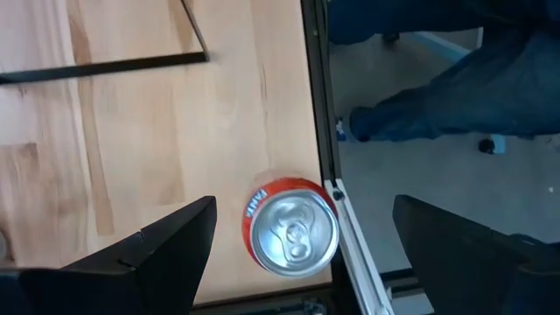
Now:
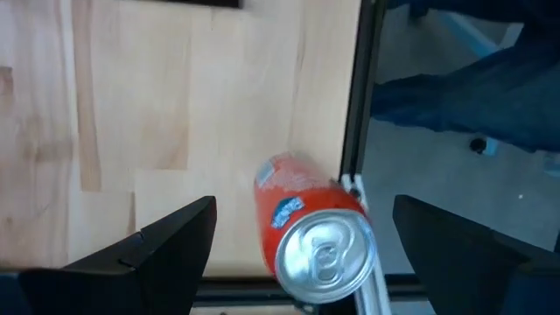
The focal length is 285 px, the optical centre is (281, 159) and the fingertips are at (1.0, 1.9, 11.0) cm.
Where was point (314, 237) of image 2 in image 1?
[280, 218]
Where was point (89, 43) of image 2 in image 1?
[93, 112]
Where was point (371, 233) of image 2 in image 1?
[329, 208]
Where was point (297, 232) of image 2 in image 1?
[267, 217]
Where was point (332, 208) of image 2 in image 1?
[288, 190]
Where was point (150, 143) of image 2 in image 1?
[150, 184]
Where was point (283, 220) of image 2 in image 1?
[253, 209]
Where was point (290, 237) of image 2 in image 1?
[261, 223]
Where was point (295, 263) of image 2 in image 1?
[271, 247]
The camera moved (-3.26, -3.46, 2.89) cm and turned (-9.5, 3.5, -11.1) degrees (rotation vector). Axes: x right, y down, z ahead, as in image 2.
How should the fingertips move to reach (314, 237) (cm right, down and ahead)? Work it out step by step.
Same point in image 1: (280, 218)
Lens distortion: small
With the camera's turn undone = (280, 218) rotated by (9.5, -3.5, 11.1) degrees = (256, 167)
Parallax in y = 167 - 237 = -70 px
Pixels from centre = 167 - 159 = 8 px
Depth = (focal length · move down - pixels from centre · move ahead) / parallax = (285 · (-3.46) - 8 · 2.89) / (-70) = (-986.1 - 23.12) / (-70) = -1009.22 / (-70) = 14.4 cm
Right of the camera = (x - centre x) · depth / focal length = (314 - 281) · 14.4 / 285 = 1.7 cm
Down from the camera = (y - centre y) · depth / focal length = (237 - 159) · 14.4 / 285 = 3.9 cm
From the fingertips = (right, down, depth) - fingertips = (1.7, 3.9, 14.4) - (1.0, 1.9, 11.0) = (0.7, 2.0, 3.4) cm
Would closing now pinch that exact spot? no
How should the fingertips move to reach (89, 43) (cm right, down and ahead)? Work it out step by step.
Same point in image 1: (93, 112)
Lens distortion: small
With the camera's turn undone = (93, 112) rotated by (9.5, -3.5, 11.1) degrees = (74, 17)
Parallax in y = 17 - 43 = -26 px
Pixels from centre = 17 - 159 = -142 px
Depth = (focal length · move down - pixels from centre · move ahead) / parallax = (285 · (-3.46) - (-142) · 2.89) / (-26) = (-986.1 - (-410.38)) / (-26) = -575.72 / (-26) = 22.1 cm
Right of the camera ≈ -15.1 cm
Down from the camera ≈ -9.2 cm
From the fingertips = (right, down, depth) - fingertips = (-15.1, -9.2, 22.1) - (1.0, 1.9, 11.0) = (-16.1, -11.1, 11.1) cm
Would closing now pinch that exact spot? no
